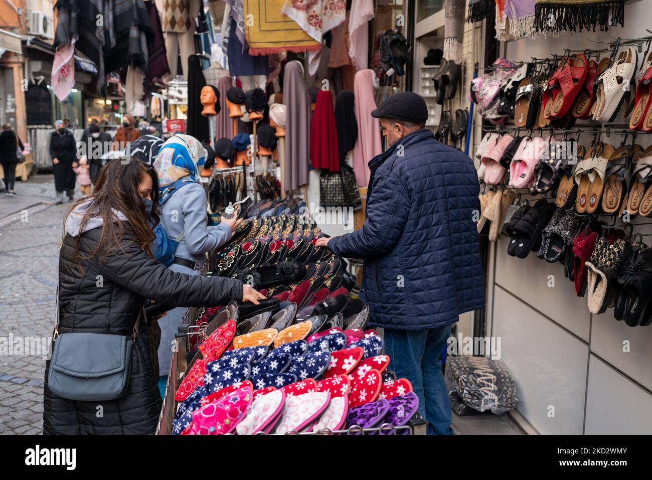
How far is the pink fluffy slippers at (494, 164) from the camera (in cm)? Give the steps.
Opposite edges: (505, 133), (493, 185)
Actual size across the view ≈ 34.4 cm
Size in pixels = sqrt((505 - 493)^2 + (185 - 133)^2) = 53 px
Focal length ≈ 610 px
Depth = focal length * actual size / size in pixels = 610 * 34.4 / 53 = 395.9 cm
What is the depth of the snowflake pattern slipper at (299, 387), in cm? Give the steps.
Opposite edges: (283, 390), (317, 383)
Actual size across the view ≈ 11.1 cm
Size in pixels = sqrt((317 - 283)^2 + (390 - 383)^2) = 35 px
Depth = focal length * actual size / size in pixels = 610 * 11.1 / 35 = 193.5 cm
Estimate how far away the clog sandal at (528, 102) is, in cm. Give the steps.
Opposite edges: (530, 76), (523, 128)
Actual size across the view ≈ 30.7 cm
Size in pixels = sqrt((530 - 523)^2 + (128 - 76)^2) = 52 px
Depth = focal length * actual size / size in pixels = 610 * 30.7 / 52 = 360.1 cm
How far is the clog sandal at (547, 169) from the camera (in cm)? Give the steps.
Opposite edges: (553, 137), (540, 194)
Actual size across the view ≈ 32.1 cm
Size in pixels = sqrt((553 - 540)^2 + (194 - 137)^2) = 58 px
Depth = focal length * actual size / size in pixels = 610 * 32.1 / 58 = 337.6 cm
